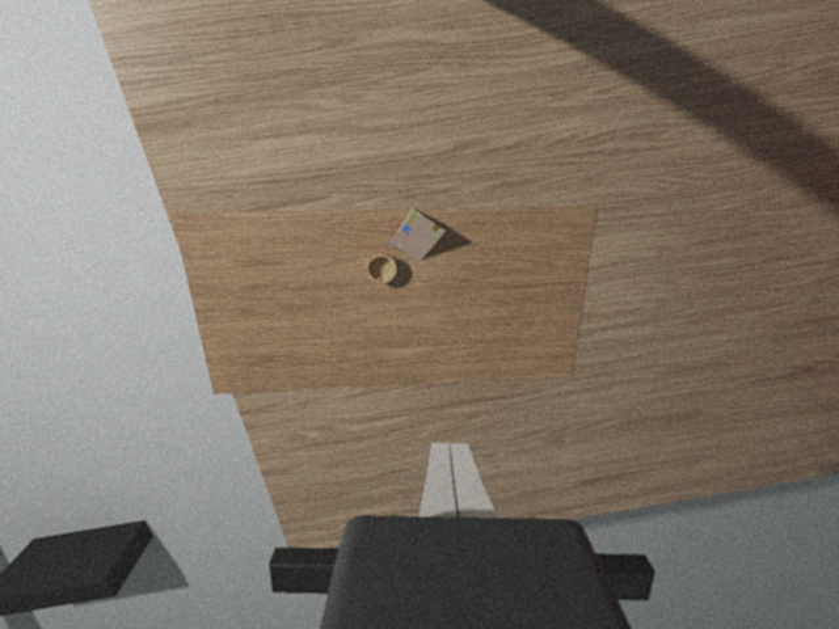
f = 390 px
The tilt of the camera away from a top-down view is 21°.
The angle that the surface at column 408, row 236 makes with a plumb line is 60°.
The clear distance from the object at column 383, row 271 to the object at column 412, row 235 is 1.5 cm.
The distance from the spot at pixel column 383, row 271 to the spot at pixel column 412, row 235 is 6.0 cm.
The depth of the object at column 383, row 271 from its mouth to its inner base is 1.2 cm.
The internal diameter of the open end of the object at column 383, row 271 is 3.0 cm.
